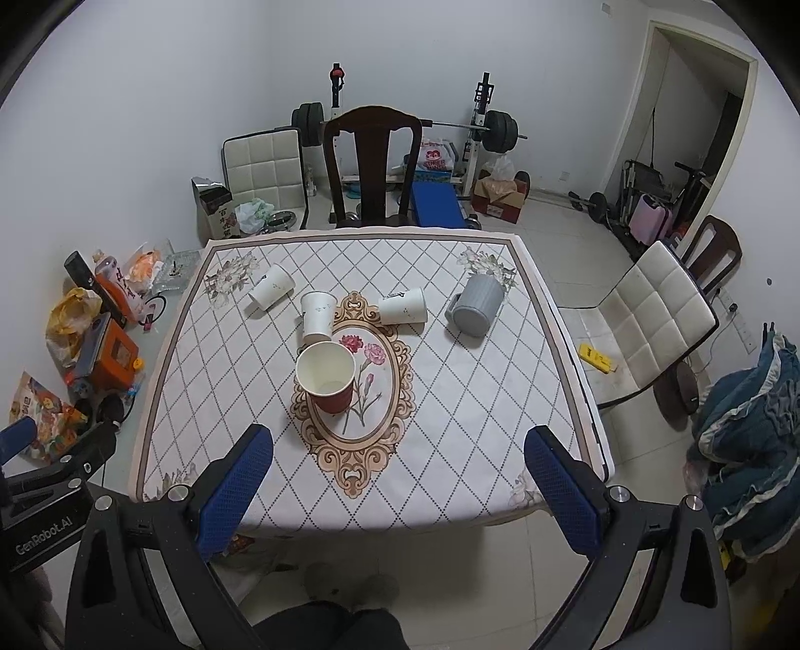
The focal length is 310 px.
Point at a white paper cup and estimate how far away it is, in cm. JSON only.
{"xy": [318, 316], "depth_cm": 54.6}
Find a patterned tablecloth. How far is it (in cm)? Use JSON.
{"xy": [475, 400], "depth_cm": 52.9}
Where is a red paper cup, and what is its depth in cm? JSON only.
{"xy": [328, 378], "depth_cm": 45.2}
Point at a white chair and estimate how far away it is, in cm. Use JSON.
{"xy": [650, 320], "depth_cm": 82.3}
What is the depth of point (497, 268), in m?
0.734
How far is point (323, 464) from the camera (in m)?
0.451
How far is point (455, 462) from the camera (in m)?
0.464
